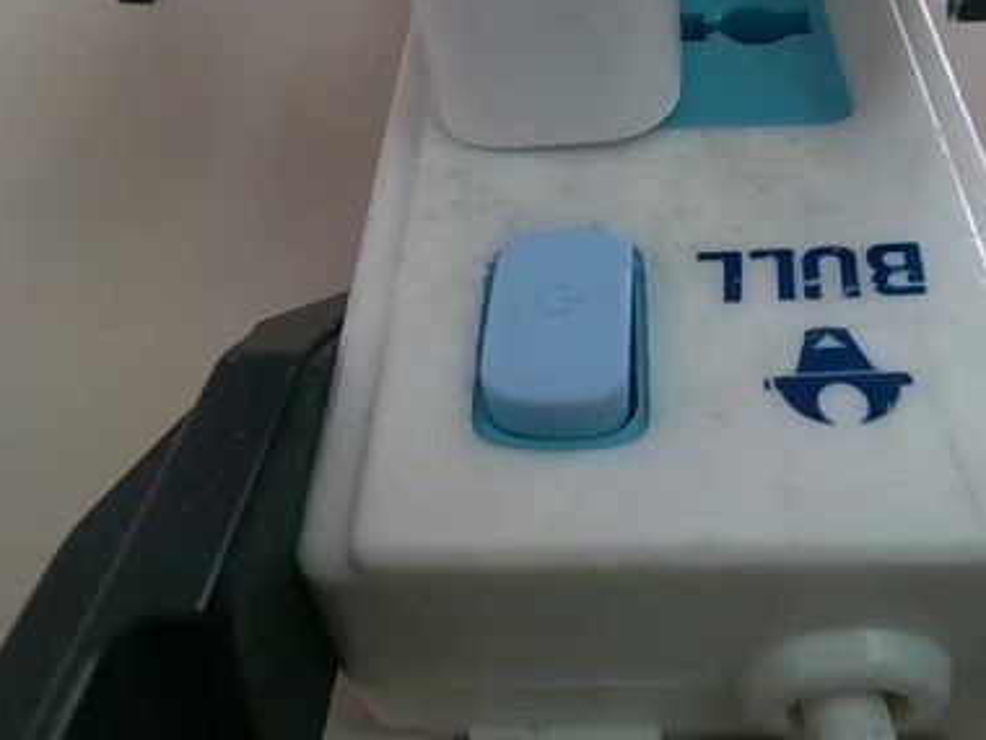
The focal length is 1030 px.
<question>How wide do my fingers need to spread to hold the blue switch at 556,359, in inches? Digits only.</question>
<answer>0.4</answer>
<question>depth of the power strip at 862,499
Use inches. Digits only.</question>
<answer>2.7</answer>
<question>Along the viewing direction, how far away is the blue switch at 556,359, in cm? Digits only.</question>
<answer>7.3</answer>
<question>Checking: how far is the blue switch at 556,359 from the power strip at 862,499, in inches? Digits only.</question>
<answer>0.9</answer>
